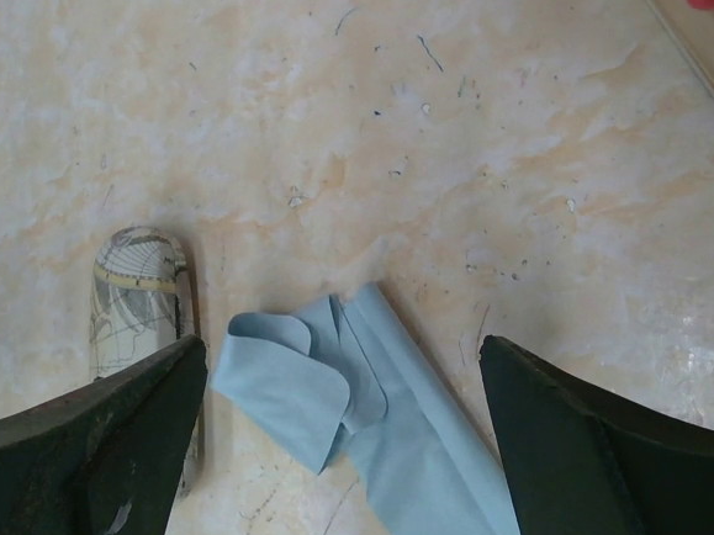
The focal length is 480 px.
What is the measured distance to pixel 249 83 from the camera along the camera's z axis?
28.5 cm

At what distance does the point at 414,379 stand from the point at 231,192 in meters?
0.151

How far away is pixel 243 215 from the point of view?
0.279 m

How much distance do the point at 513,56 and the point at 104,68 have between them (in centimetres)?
27.3

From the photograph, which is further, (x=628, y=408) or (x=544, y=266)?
(x=544, y=266)

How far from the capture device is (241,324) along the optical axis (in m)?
0.248

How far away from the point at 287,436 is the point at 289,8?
0.237 m

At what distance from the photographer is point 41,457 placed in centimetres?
6.8

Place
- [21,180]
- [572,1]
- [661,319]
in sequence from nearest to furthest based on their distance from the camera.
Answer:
[661,319] → [572,1] → [21,180]

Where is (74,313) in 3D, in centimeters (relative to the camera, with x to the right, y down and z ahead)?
(-19.2, 3.1, 32.6)

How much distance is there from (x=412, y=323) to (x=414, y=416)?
4.4 cm

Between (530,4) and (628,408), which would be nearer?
(628,408)

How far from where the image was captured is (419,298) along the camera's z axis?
9.23 inches

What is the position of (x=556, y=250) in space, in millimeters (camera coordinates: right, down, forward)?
(88, -7, 212)

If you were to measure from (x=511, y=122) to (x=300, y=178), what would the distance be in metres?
0.112

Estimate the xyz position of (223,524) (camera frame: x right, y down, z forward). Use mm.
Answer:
(-75, 144, 266)

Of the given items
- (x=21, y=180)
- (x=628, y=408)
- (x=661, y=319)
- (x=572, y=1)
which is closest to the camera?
(x=628, y=408)

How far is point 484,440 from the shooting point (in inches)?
8.52

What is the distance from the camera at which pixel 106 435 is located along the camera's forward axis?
3.41 inches

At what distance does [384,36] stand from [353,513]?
0.245 m

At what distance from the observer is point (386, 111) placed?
0.250 meters

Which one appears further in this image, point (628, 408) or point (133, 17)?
point (133, 17)

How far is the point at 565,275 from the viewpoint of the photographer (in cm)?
21.0
